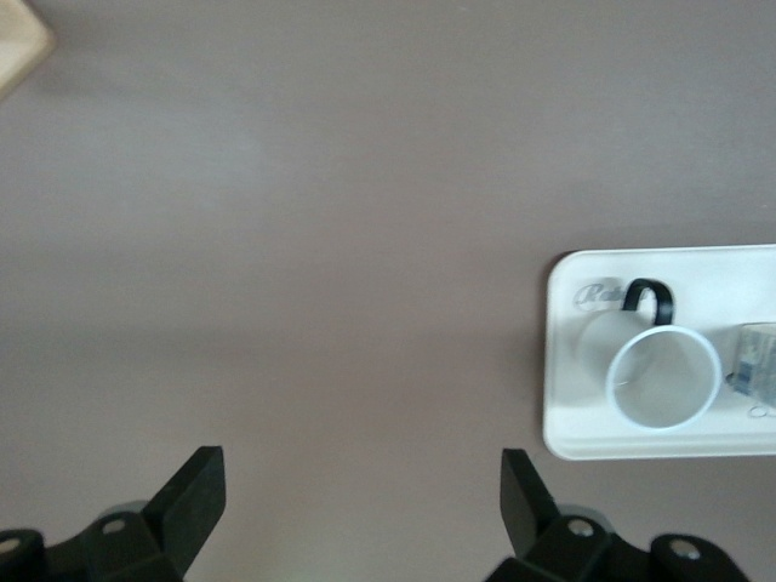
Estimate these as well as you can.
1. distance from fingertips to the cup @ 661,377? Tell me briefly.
Something like 39.6 cm.
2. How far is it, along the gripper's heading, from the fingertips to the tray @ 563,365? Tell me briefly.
Roughly 31.1 cm ahead of the tips.
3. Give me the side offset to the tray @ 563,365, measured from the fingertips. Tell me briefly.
About 18.4 cm right.
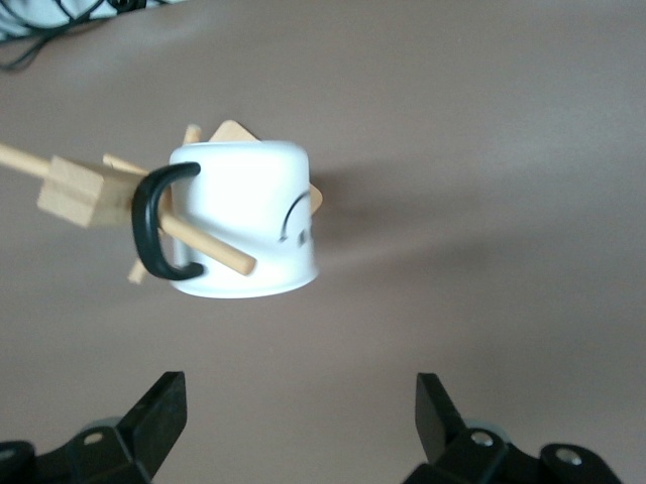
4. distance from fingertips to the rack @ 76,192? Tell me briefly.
Something like 13.8 cm.
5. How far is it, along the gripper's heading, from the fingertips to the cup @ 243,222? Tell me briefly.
Roughly 6.0 cm ahead of the tips.
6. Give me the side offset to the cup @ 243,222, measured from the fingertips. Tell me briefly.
About 3.6 cm left.
